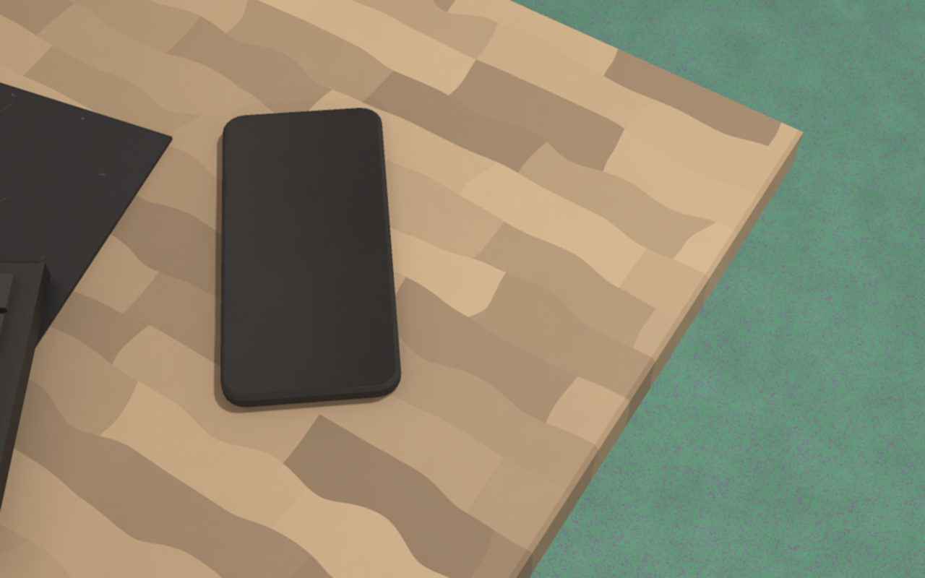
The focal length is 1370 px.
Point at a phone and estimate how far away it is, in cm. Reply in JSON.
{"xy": [306, 260], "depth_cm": 56.2}
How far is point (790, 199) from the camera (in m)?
1.68
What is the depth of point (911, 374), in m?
1.54
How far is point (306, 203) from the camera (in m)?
0.58
